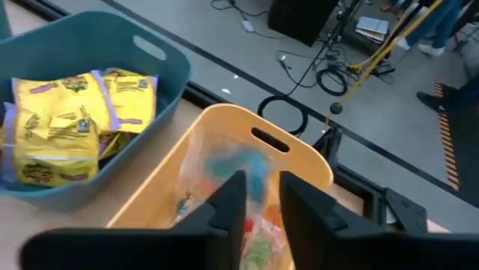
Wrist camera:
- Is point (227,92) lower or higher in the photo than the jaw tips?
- Higher.
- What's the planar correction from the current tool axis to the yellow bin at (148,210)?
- Left 0.089 m / down 0.074 m.
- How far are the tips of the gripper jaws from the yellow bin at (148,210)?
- 0.137 m.
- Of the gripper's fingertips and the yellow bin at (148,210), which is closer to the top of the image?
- The gripper's fingertips.
